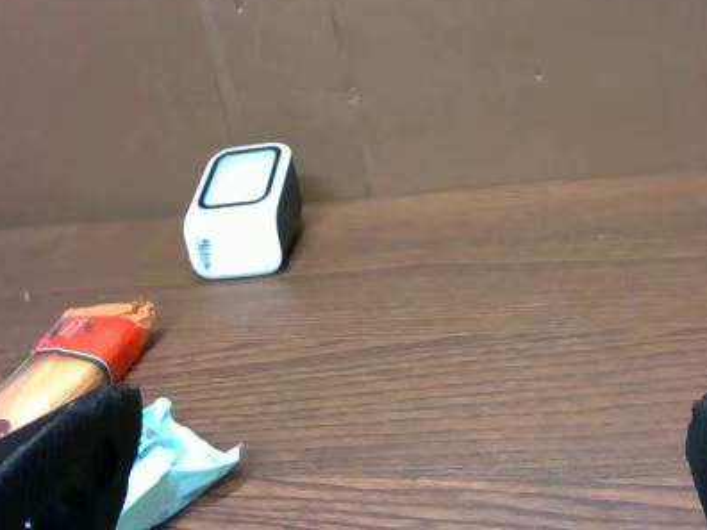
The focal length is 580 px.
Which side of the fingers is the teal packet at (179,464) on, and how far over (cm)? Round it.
Left: 12 centimeters.
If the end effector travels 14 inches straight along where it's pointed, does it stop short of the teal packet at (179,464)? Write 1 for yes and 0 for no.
0
